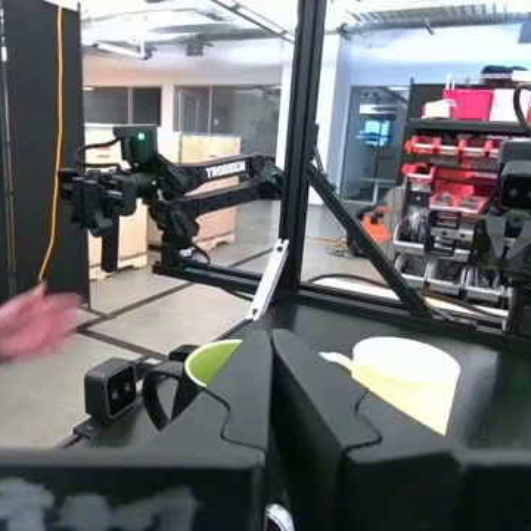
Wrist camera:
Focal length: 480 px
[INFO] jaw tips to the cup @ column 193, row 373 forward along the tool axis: 193 mm
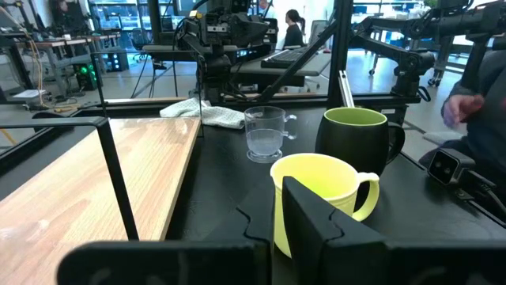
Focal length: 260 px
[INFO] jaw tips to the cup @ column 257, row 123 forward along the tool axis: 344 mm
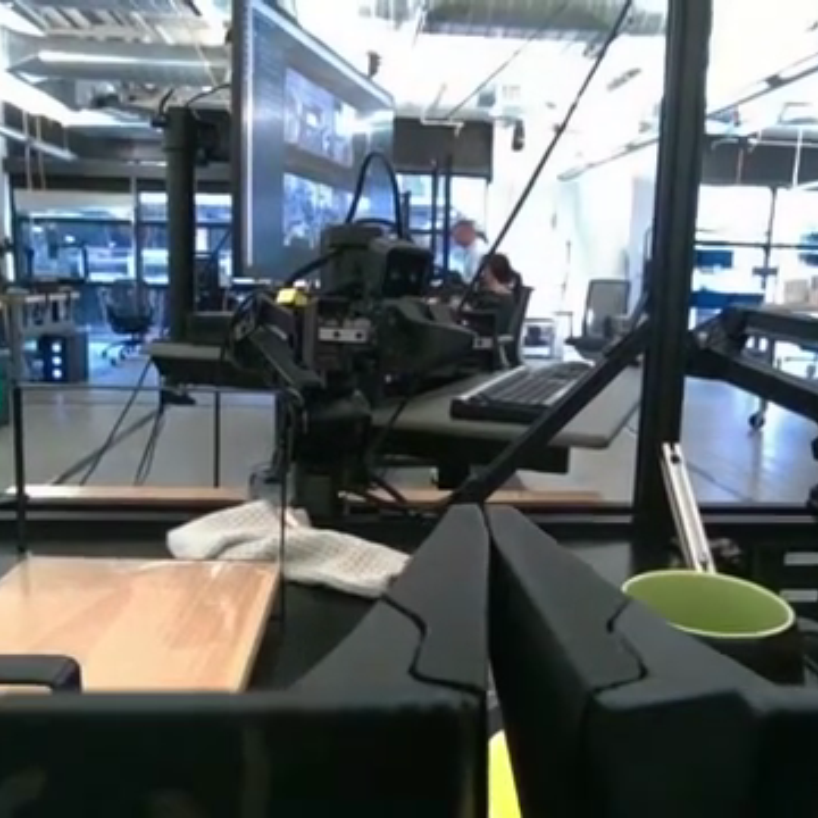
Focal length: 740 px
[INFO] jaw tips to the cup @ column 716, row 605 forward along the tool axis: 252 mm
